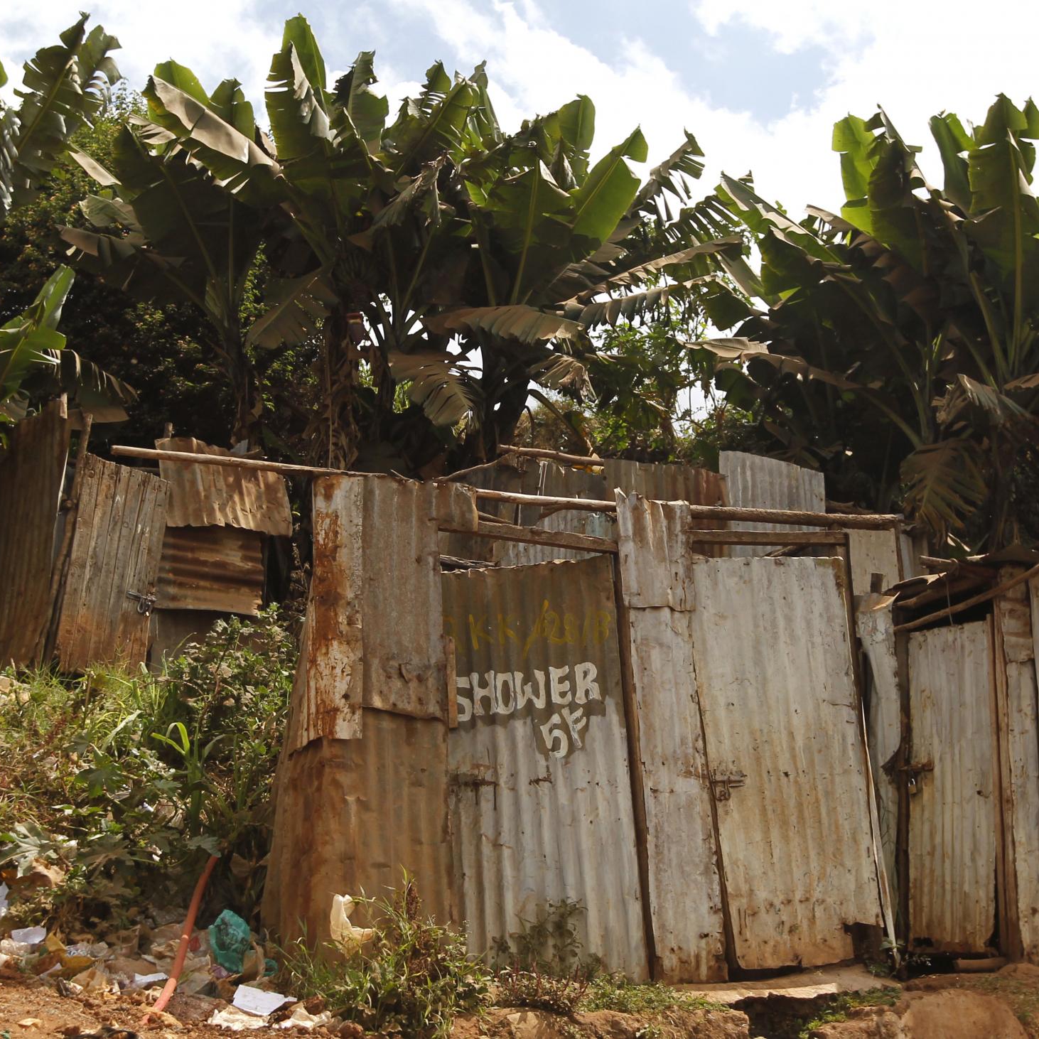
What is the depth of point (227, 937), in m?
5.551
